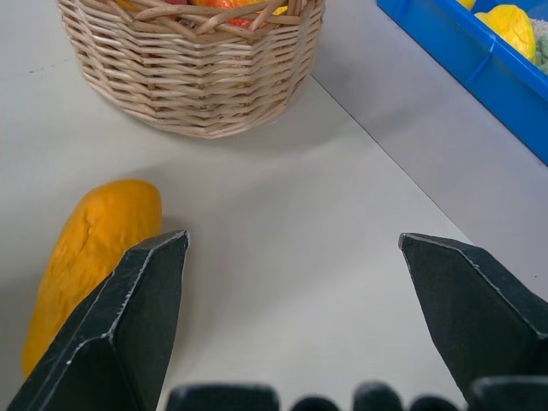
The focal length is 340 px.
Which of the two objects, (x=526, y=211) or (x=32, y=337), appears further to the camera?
(x=526, y=211)

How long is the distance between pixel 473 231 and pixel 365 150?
0.114 metres

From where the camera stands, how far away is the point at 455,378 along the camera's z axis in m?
0.077

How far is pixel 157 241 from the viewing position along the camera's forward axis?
8.2 cm

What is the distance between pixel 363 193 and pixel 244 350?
0.154 metres

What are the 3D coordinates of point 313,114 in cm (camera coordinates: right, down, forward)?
(4.0, -8.3, 30.7)

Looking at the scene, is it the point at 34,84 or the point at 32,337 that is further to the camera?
the point at 34,84

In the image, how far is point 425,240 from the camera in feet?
0.296

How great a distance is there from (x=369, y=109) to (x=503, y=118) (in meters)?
0.152

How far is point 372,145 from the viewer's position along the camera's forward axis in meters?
0.306

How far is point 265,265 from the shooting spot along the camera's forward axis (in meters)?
0.224

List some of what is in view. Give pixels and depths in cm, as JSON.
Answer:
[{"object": "mango", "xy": [90, 248], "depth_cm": 15.6}, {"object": "basket", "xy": [193, 68], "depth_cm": 19.9}]

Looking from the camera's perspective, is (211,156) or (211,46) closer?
(211,46)

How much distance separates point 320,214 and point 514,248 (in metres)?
0.175

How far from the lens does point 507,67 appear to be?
32.4cm

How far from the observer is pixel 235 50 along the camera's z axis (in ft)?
0.635

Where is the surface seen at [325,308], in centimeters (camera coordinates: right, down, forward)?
(3.6, 6.6, 21.8)

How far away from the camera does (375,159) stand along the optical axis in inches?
11.74
